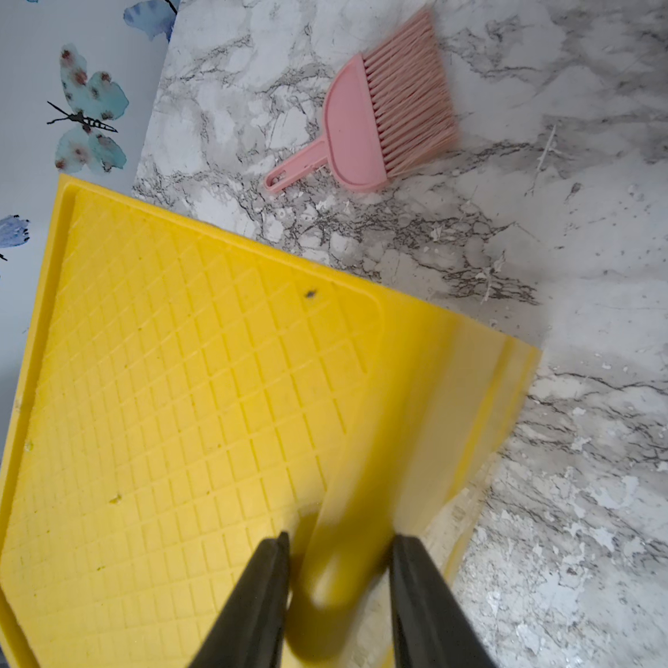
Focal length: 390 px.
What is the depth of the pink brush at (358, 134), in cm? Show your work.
True span ≈ 18.1 cm
Opposite edges: (276, 193), (445, 72)
Span in the image = √((445 − 276)² + (193 − 72)²) = 208 px
Depth = focal length × true span ÷ span in the image = 390 × 18.1 ÷ 208 = 33.9 cm
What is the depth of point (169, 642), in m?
0.125
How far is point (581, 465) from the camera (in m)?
0.249
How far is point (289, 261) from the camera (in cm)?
10.1
